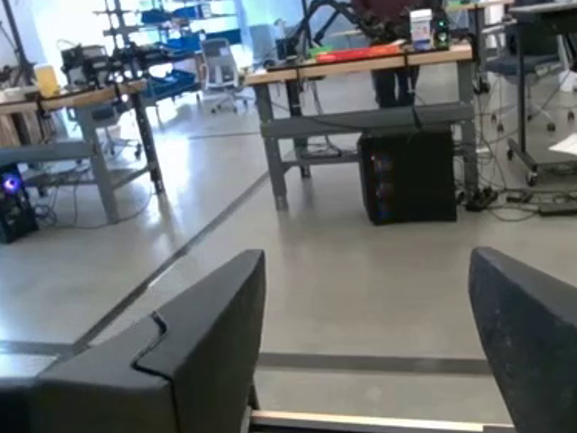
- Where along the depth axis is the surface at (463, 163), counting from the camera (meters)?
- Approximately 2.39 meters.
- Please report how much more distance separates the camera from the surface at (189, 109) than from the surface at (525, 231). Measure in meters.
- Estimated 3.26 meters.
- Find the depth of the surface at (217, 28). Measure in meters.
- Maybe 4.63 meters.
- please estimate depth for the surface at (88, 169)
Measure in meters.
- The surface at (88, 169) sits about 3.40 meters away.
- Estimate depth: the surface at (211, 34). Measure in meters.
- 4.64 meters or so.
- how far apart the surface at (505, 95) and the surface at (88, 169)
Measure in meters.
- Just about 2.91 meters.
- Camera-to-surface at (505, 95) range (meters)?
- 3.47 meters.
